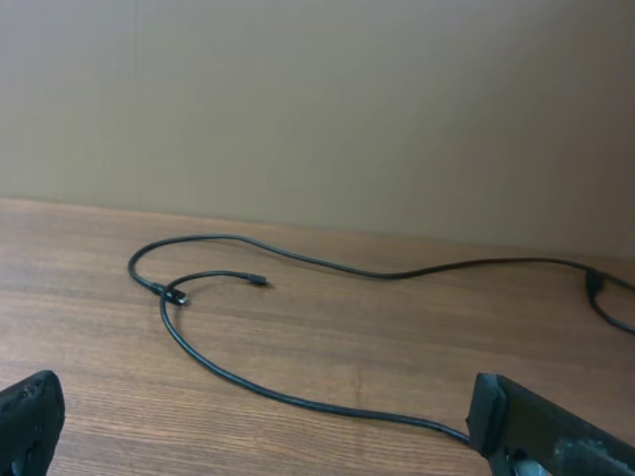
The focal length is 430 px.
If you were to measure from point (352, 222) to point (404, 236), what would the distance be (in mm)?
79

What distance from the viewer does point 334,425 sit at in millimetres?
319

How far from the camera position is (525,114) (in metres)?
0.583

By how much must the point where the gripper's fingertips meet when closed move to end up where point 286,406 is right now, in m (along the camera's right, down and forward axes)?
(-0.014, 0.095, 0.235)

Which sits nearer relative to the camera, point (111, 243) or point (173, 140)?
point (111, 243)

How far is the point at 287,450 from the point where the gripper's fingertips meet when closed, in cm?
22.9

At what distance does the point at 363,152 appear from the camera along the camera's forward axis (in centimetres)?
59.7

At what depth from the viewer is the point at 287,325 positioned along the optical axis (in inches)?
16.54

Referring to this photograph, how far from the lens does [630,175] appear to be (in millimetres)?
622

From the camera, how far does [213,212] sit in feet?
2.054

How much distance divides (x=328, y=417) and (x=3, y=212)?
1.749 ft

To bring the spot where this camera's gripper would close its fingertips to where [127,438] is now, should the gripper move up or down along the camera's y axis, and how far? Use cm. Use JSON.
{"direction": "down", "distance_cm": 10.3}

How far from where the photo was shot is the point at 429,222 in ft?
2.116

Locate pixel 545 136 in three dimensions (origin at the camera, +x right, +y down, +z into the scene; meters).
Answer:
(0.299, -0.134, 0.597)

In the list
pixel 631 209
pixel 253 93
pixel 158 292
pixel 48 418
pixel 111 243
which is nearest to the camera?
pixel 48 418

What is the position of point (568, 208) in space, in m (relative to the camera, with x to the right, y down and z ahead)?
(0.352, -0.042, 0.642)

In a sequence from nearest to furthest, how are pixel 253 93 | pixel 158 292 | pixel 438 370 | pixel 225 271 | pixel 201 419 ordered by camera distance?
pixel 201 419
pixel 438 370
pixel 158 292
pixel 225 271
pixel 253 93

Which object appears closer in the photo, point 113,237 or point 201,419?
point 201,419

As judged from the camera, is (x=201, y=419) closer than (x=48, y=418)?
No

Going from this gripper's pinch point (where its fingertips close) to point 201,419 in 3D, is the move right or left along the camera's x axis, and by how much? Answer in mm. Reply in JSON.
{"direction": "left", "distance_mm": 74}

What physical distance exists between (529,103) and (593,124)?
9.0 cm

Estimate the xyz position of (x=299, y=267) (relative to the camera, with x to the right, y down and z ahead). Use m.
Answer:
(-0.023, 0.036, 0.524)

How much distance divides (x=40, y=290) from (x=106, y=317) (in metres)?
0.090

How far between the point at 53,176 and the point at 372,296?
1.598 ft

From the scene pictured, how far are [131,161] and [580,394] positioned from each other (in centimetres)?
58.3

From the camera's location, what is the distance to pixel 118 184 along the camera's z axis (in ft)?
1.977

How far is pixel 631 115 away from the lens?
0.589m
